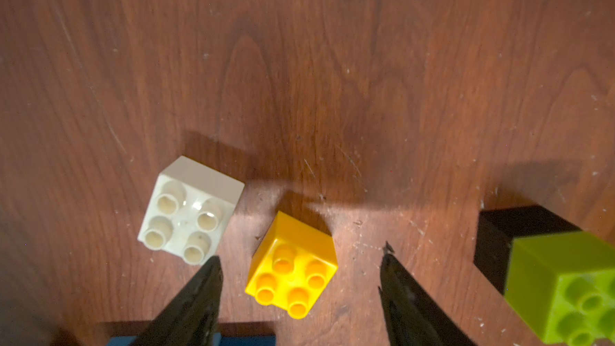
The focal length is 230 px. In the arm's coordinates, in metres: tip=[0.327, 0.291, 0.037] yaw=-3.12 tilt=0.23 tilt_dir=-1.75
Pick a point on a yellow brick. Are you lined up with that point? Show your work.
Yellow brick: pixel (295, 267)
Going straight down, the gripper lands at: (308, 258)
Error right in the image ≈ -0.006 m
Error up in the image ≈ -0.005 m
Image right, in the arm's axes = (cos(yaw), sin(yaw)) = (cos(-3.12), sin(-3.12)) = (-1.000, -0.022)
Image up, in the arm's axes = (-sin(yaw), cos(yaw)) = (0.022, -1.000)
Move = error right · image right + error up · image up = -0.006 · (-1.000, -0.022) + (-0.005) · (0.022, -1.000) = (0.006, 0.005) m
Goal = tip + move = (0.327, 0.291) + (0.006, 0.005) = (0.333, 0.296) m
Distance to move = √(0.006² + 0.005²) = 0.008 m
Lined up (within 0.02 m)? 0.008 < 0.02, so yes
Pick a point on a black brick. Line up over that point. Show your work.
Black brick: pixel (503, 235)
Going straight down, the gripper lands at: (308, 258)
Error right in the image ≈ 0.089 m
Error up in the image ≈ 0.008 m
Image right, in the arm's axes = (cos(yaw), sin(yaw)) = (cos(-3.12), sin(-3.12)) = (-1.000, -0.022)
Image up, in the arm's axes = (-sin(yaw), cos(yaw)) = (0.022, -1.000)
Move = error right · image right + error up · image up = 0.089 · (-1.000, -0.022) + 0.008 · (0.022, -1.000) = (-0.089, -0.010) m
Goal = tip + move = (0.327, 0.291) + (-0.089, -0.010) = (0.238, 0.281) m
Distance to move = √((-0.089)² + (-0.010)²) = 0.090 m
Already lined up (within 0.02 m)? 0.090 ≥ 0.02, so no
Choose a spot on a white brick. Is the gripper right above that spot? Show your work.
White brick: pixel (191, 207)
Going straight down, the gripper lands at: (308, 258)
Error right in the image ≈ -0.048 m
Error up in the image ≈ 0.024 m
Image right, in the arm's axes = (cos(yaw), sin(yaw)) = (cos(-3.12), sin(-3.12)) = (-1.000, -0.022)
Image up, in the arm's axes = (-sin(yaw), cos(yaw)) = (0.022, -1.000)
Move = error right · image right + error up · image up = -0.048 · (-1.000, -0.022) + 0.024 · (0.022, -1.000) = (0.049, -0.023) m
Goal = tip + move = (0.327, 0.291) + (0.049, -0.023) = (0.376, 0.268) m
Distance to move = √(0.049² + (-0.023)²) = 0.054 m
Lined up (within 0.02 m)? 0.054 ≥ 0.02, so no
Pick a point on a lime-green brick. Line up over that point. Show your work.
Lime-green brick: pixel (575, 285)
Going straight down, the gripper lands at: (308, 258)
Error right in the image ≈ 0.095 m
Error up in the image ≈ 0.005 m (as if seen from straight overhead; perspective puts the point's pixel below the landing spot)
Image right, in the arm's axes = (cos(yaw), sin(yaw)) = (cos(-3.12), sin(-3.12)) = (-1.000, -0.022)
Image up, in the arm's axes = (-sin(yaw), cos(yaw)) = (0.022, -1.000)
Move = error right · image right + error up · image up = 0.095 · (-1.000, -0.022) + 0.005 · (0.022, -1.000) = (-0.095, -0.007) m
Goal = tip + move = (0.327, 0.291) + (-0.095, -0.007) = (0.232, 0.284) m
Distance to move = √((-0.095)² + (-0.007)²) = 0.095 m
Already lined up (within 0.02 m)? 0.095 ≥ 0.02, so no
